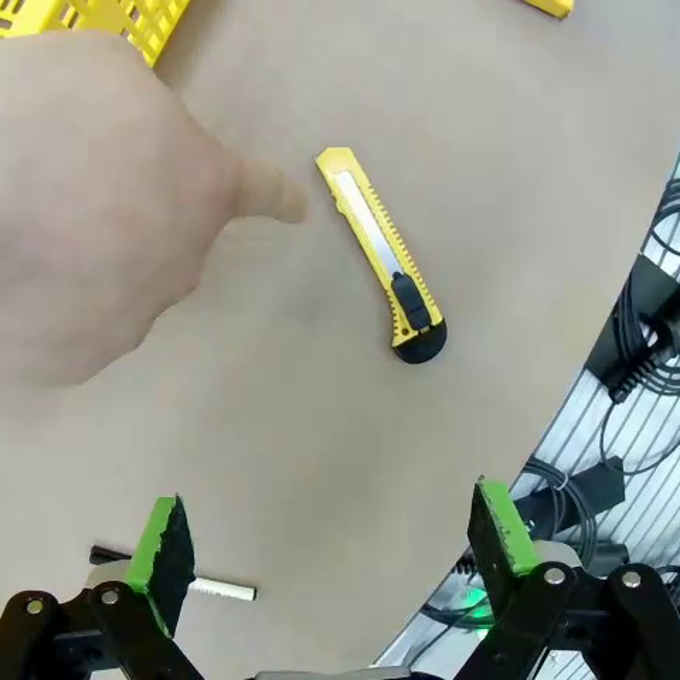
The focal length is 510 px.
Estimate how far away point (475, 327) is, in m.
0.329
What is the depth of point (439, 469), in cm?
35.3
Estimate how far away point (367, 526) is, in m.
0.364
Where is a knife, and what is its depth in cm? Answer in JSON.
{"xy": [383, 254], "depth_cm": 31.1}
